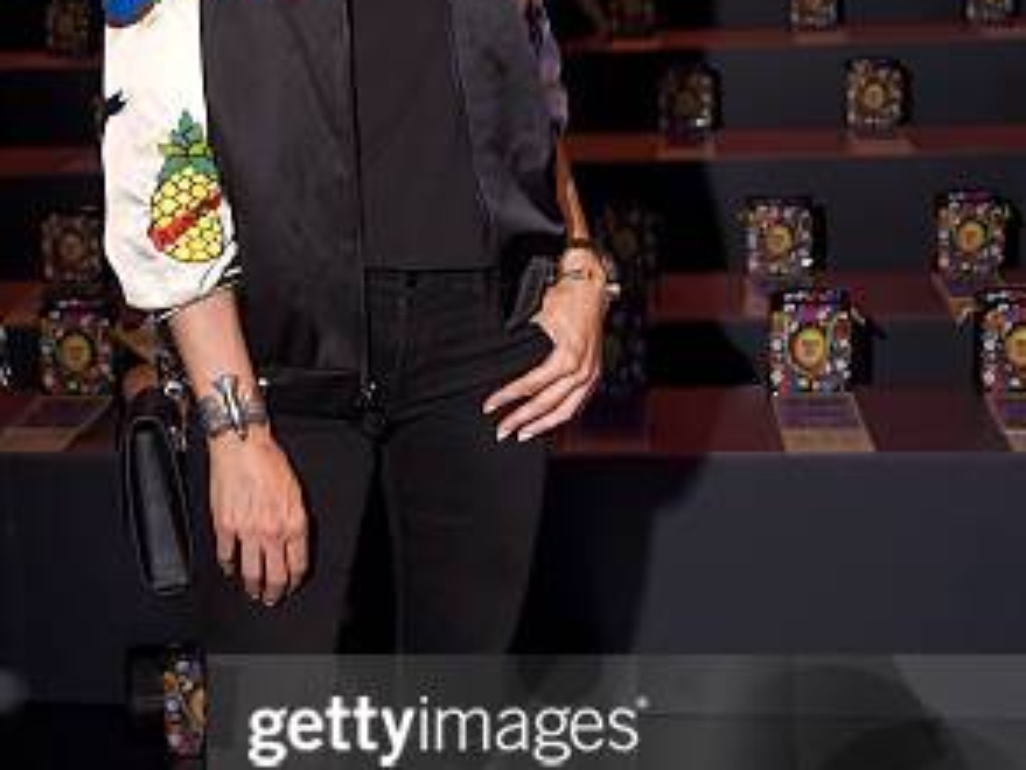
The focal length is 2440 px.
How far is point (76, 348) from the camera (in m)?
3.510
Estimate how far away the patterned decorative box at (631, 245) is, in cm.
377.3
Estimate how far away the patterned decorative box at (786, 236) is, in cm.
407.4
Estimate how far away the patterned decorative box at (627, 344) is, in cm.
341.8
